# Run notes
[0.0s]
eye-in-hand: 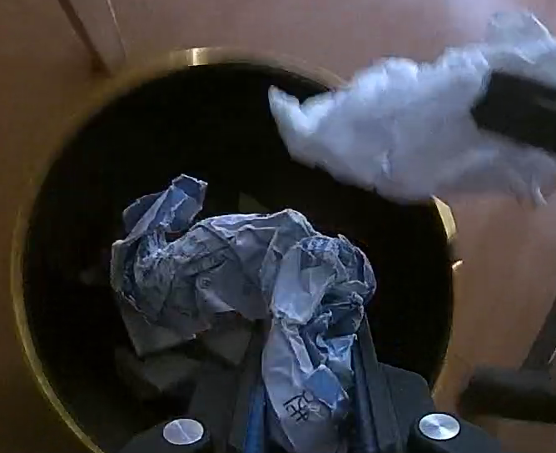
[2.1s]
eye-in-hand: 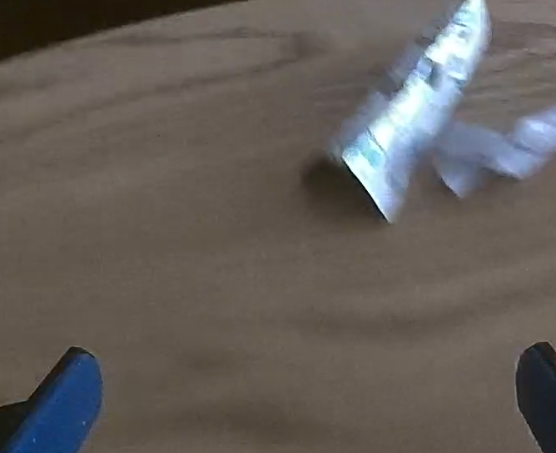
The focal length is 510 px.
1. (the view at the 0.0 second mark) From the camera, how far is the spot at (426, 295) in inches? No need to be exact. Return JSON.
{"estimate_in": 13}
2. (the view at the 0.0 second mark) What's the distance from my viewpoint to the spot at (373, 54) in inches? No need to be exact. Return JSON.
{"estimate_in": 26}
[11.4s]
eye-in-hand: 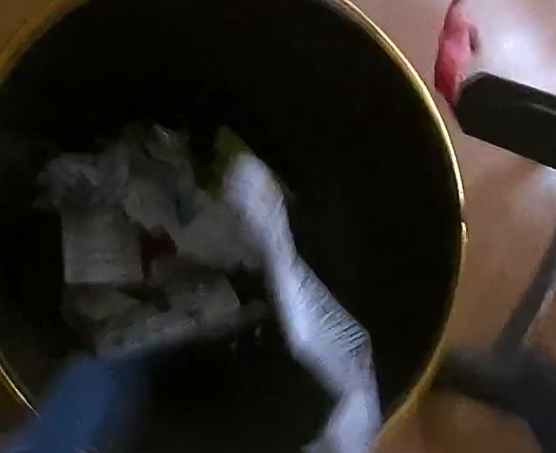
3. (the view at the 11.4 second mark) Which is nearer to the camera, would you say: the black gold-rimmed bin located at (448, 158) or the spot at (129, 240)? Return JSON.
{"estimate": "black gold-rimmed bin located at (448, 158)"}
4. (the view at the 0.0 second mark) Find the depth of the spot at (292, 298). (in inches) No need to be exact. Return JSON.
{"estimate_in": 4}
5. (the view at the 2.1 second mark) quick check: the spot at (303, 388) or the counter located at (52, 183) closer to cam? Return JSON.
{"estimate": "spot at (303, 388)"}
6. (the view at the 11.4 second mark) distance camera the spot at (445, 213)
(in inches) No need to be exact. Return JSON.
{"estimate_in": 11}
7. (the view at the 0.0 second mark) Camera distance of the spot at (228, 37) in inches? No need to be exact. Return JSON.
{"estimate_in": 23}
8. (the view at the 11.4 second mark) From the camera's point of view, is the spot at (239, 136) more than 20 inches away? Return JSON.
{"estimate": false}
